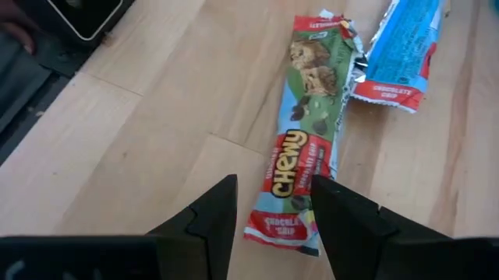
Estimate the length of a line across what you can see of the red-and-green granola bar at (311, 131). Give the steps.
Actual span: about 3.0 cm
Edge pixels: (278, 123), (338, 138)
Apparent span = sqrt((338 - 278)^2 + (138 - 123)^2) = 62 px
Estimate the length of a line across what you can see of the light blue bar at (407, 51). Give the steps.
Actual span: about 3.1 cm
Edge pixels: (371, 42), (430, 57)
Apparent span = sqrt((430 - 371)^2 + (57 - 42)^2) = 61 px
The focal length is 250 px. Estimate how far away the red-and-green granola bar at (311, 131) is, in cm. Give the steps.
Distance from the camera = focal length * actual span / apparent span = 250 * 3.0 / 62 = 12.1 cm
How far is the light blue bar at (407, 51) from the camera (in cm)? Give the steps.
Distance from the camera = focal length * actual span / apparent span = 250 * 3.1 / 61 = 12.7 cm
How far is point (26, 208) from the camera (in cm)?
11.4
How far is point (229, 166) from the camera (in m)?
0.126
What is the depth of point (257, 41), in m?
0.150
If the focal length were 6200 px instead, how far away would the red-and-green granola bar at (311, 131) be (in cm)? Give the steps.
Distance from the camera = focal length * actual span / apparent span = 6200 * 3.0 / 62 = 300.0 cm
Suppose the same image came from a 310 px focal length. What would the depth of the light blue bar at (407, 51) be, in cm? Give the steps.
Distance from the camera = focal length * actual span / apparent span = 310 * 3.1 / 61 = 15.8 cm
